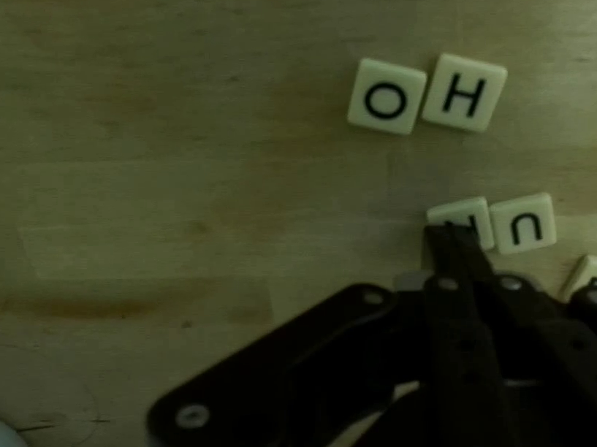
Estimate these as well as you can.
From the camera, how far is the partly hidden letter block at <521, 217> (m)? 0.168m
Estimate the partly hidden letter block at <521, 217>'s real width, not how big it looks in the image. Give it in m. 0.018m
